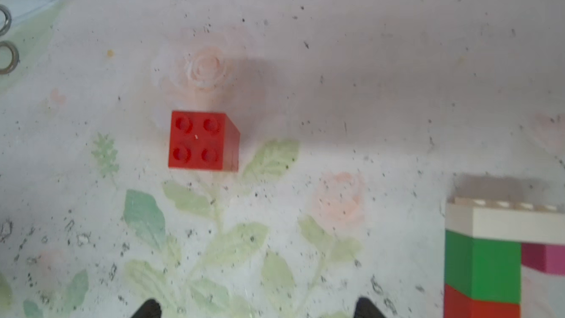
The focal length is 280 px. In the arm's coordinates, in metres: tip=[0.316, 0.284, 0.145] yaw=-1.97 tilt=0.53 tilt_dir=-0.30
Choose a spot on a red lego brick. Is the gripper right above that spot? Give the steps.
Red lego brick: pixel (203, 143)
Going straight down, the gripper lands at: (268, 226)
Gap right in the image ≈ -0.036 m
Gap up in the image ≈ 0.057 m
Image right, in the arm's axes = (cos(yaw), sin(yaw)) = (cos(-1.97), sin(-1.97)) = (-0.389, -0.921)
Image up, in the arm's axes = (-sin(yaw), cos(yaw)) = (0.921, -0.389)
Move = gap right * image right + gap up * image up = -0.036 * (-0.389, -0.921) + 0.057 * (0.921, -0.389) = (0.067, 0.011) m
Goal = tip + move = (0.316, 0.284) + (0.067, 0.011) = (0.383, 0.295) m
Distance to move = sqrt(0.067^2 + 0.011^2) = 0.068 m
Lined up (within 0.02 m)? 0.068 >= 0.02, so no
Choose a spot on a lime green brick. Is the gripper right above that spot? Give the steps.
Lime green brick: pixel (482, 263)
Going straight down, the gripper lands at: (268, 226)
Gap right in the image ≈ 0.147 m
Gap up in the image ≈ -0.015 m
Image right, in the arm's axes = (cos(yaw), sin(yaw)) = (cos(-1.97), sin(-1.97)) = (-0.389, -0.921)
Image up, in the arm's axes = (-sin(yaw), cos(yaw)) = (0.921, -0.389)
Move = gap right * image right + gap up * image up = 0.147 * (-0.389, -0.921) + (-0.015) * (0.921, -0.389) = (-0.071, -0.130) m
Goal = tip + move = (0.316, 0.284) + (-0.071, -0.130) = (0.245, 0.154) m
Distance to move = sqrt((-0.071)^2 + (-0.130)^2) = 0.148 m
Lined up (within 0.02 m)? 0.148 >= 0.02, so no
